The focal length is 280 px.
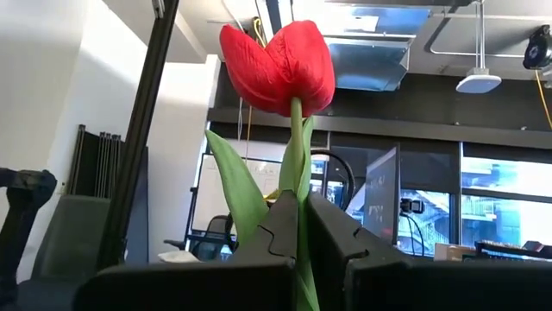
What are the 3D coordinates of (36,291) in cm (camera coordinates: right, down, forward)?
(-152.2, 85.2, 173.6)

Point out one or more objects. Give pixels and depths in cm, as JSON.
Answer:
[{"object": "red fabric tulip", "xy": [278, 65], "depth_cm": 11.9}]

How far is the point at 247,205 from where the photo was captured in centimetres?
10.8

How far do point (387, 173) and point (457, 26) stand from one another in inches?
104.66

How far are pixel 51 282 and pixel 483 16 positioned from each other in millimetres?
4183

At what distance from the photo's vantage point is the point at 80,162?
2687 mm

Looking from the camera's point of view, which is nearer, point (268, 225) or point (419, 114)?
point (268, 225)

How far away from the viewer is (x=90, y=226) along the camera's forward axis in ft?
6.868

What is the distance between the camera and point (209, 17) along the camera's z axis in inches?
121.77

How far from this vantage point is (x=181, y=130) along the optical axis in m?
3.493

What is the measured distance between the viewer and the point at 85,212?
2.125 meters

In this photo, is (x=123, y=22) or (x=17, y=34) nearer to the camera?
(x=17, y=34)

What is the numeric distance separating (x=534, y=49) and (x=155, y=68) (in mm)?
3746

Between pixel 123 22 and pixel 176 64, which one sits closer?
pixel 123 22

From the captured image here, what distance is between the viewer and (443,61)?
324.8cm

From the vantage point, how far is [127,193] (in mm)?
591

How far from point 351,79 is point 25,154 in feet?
10.755

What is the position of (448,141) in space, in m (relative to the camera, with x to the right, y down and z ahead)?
(2.029, -0.166, 3.346)
